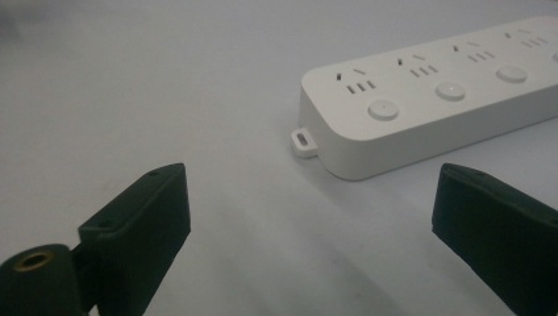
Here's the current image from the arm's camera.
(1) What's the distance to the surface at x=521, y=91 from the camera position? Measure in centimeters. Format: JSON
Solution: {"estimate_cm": 15}
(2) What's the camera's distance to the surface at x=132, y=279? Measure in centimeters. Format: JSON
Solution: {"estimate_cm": 6}
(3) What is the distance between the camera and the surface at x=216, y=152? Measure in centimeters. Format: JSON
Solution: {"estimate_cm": 18}
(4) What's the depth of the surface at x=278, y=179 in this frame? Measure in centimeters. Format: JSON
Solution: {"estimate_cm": 16}
